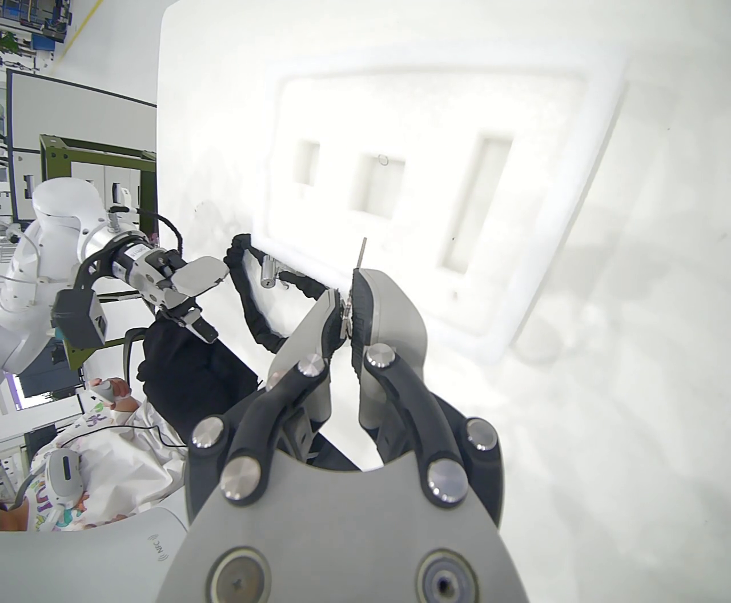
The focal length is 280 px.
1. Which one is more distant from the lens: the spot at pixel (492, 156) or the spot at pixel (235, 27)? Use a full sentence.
Between the spot at pixel (492, 156) and the spot at pixel (235, 27), the greater distance from the camera belongs to the spot at pixel (235, 27).
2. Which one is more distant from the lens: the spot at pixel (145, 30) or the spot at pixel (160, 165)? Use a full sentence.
Between the spot at pixel (145, 30) and the spot at pixel (160, 165), the greater distance from the camera belongs to the spot at pixel (145, 30).
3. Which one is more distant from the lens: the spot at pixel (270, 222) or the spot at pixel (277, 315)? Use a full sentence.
Between the spot at pixel (270, 222) and the spot at pixel (277, 315), the greater distance from the camera belongs to the spot at pixel (277, 315).
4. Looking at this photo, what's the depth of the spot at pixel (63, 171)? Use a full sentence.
The image puts the spot at pixel (63, 171) at a depth of 64.3 cm.
